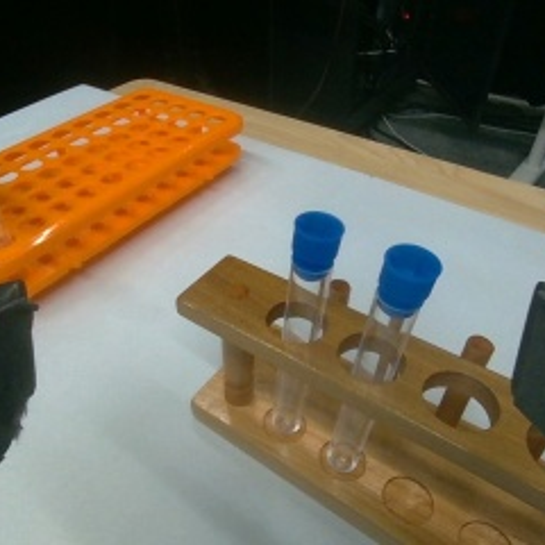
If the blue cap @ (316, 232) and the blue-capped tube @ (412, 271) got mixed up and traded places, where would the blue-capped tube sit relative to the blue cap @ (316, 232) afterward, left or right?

left

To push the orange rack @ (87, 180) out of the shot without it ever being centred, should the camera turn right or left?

right

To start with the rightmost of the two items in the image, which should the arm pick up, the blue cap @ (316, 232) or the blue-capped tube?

the blue-capped tube

